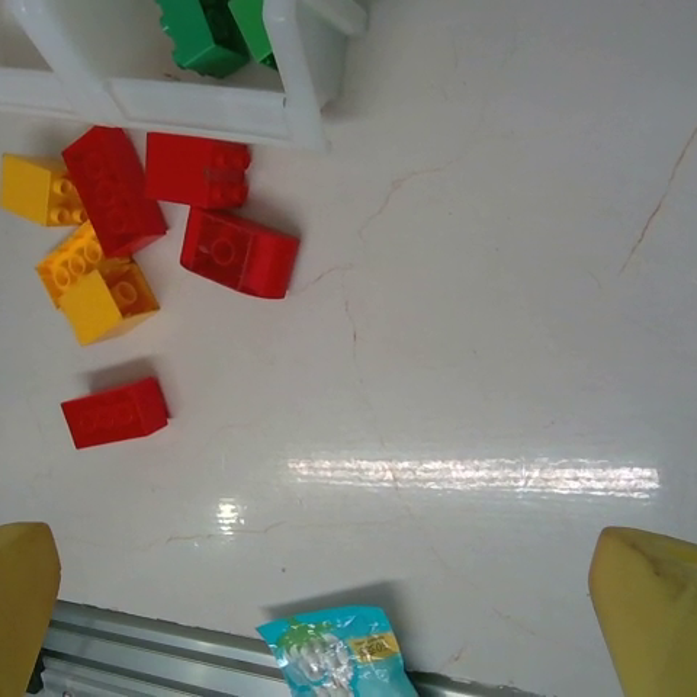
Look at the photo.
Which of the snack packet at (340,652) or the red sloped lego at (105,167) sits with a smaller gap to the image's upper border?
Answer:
the red sloped lego
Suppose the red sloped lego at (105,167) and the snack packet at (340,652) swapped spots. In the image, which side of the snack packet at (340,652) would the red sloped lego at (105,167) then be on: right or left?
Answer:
right
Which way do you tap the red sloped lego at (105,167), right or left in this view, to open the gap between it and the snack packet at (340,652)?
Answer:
left
